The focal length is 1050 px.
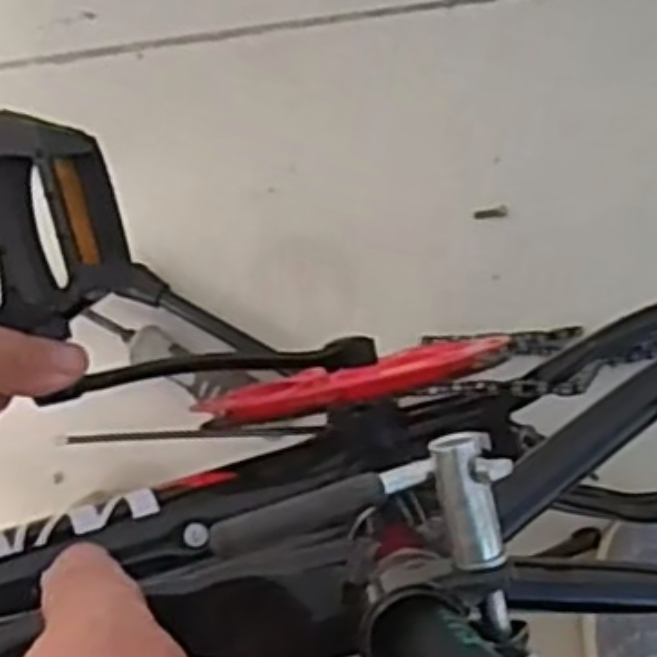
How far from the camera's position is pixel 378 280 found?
68.5cm

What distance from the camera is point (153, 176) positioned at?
0.703 metres

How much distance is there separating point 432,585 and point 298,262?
457mm

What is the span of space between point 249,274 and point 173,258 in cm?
4.9

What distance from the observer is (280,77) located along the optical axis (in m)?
0.692

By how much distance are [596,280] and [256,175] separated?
0.228 metres

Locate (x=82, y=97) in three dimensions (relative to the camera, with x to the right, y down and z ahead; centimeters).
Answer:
(-15.4, -14.7, 72.3)

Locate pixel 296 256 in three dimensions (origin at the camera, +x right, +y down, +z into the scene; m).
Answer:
(-0.018, -0.046, 0.699)

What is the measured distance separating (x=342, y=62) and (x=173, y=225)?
0.492 ft

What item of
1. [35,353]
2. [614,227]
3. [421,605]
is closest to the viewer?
[421,605]

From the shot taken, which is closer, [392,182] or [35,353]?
[35,353]

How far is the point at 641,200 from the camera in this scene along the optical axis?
647mm

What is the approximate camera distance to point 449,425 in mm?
530

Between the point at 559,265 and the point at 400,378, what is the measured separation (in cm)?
20.8

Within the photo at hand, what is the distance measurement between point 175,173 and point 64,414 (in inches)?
6.81

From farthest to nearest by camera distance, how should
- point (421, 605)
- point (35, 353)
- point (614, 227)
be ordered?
point (614, 227) → point (35, 353) → point (421, 605)

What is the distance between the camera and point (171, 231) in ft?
2.313

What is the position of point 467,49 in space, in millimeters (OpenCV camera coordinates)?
(88, -173, 664)

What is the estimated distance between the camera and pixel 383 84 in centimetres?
68.0

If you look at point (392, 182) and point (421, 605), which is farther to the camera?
point (392, 182)

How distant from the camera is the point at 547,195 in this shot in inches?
25.83

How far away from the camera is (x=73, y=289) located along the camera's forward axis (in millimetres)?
444
